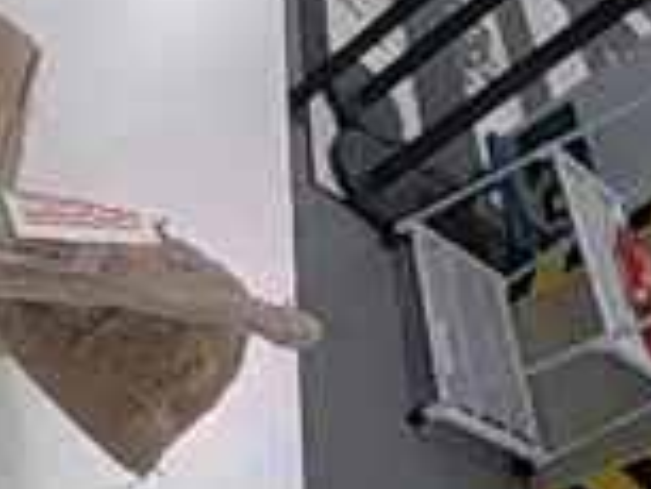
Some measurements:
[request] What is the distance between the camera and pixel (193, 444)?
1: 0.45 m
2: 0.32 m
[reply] 1
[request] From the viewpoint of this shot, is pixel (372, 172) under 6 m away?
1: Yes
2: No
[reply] 1
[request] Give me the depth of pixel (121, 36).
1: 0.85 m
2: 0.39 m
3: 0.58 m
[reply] 3
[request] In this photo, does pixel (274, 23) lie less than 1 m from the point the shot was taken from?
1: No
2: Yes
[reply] 2
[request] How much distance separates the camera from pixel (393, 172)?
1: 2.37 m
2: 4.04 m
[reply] 1
